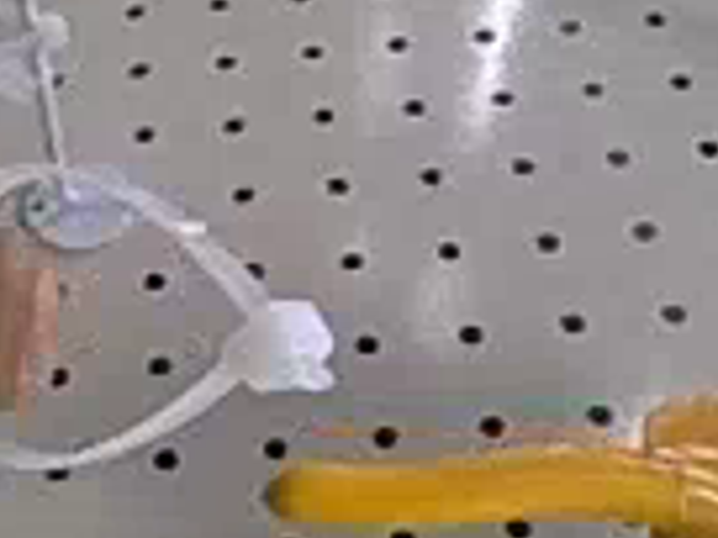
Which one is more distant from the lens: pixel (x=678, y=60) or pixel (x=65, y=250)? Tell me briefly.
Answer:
Pixel (x=678, y=60), I'd say.
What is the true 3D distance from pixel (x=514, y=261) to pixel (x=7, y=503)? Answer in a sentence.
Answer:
It's about 6.3 inches.
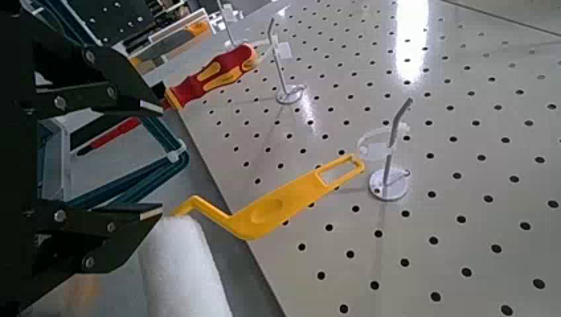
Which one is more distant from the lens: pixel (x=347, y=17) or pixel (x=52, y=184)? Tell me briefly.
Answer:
Pixel (x=347, y=17), I'd say.
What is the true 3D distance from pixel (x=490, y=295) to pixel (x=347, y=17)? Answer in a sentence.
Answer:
It's about 15.7 inches.
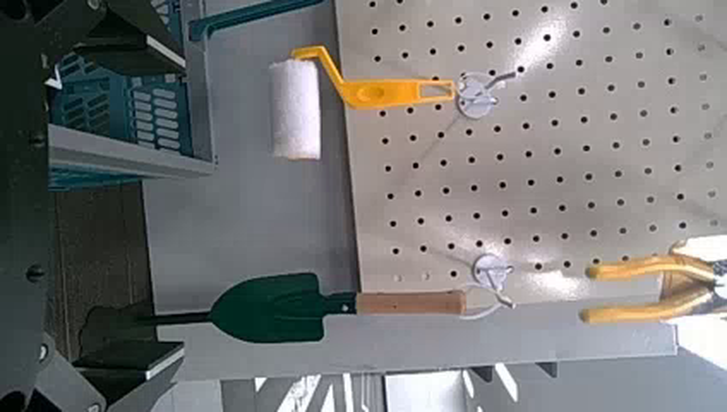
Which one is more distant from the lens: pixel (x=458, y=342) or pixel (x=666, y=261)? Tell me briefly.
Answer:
Pixel (x=458, y=342), I'd say.
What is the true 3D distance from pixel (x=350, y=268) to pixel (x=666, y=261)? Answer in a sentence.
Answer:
It's about 11.2 inches.
